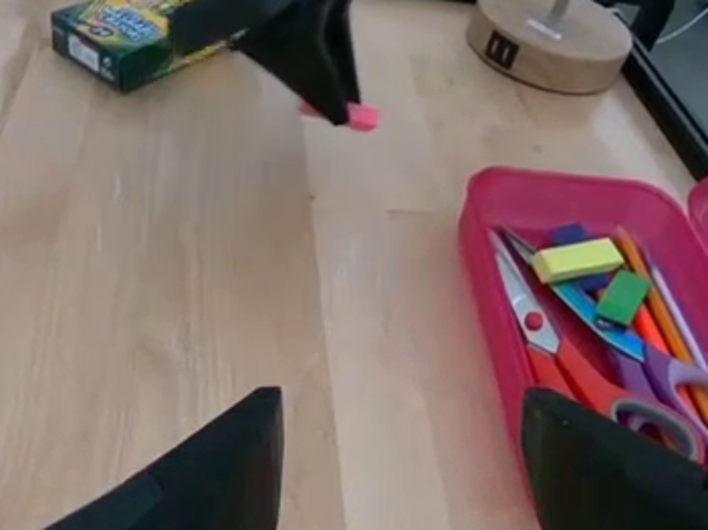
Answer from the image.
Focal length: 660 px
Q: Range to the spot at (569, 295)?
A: 0.373 m
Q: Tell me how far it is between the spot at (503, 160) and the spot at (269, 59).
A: 0.190 m
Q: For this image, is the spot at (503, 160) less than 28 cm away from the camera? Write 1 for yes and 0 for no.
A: 0
